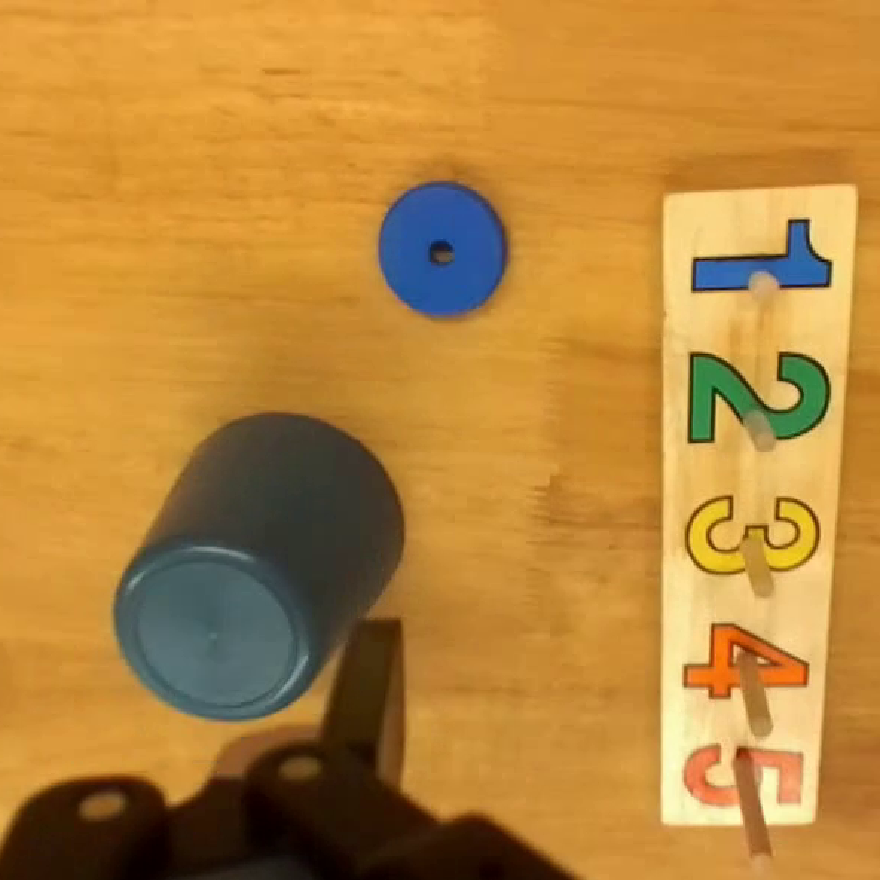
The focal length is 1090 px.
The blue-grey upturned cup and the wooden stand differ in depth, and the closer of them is the blue-grey upturned cup.
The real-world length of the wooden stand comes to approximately 224 millimetres.
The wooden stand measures 55 millimetres across.
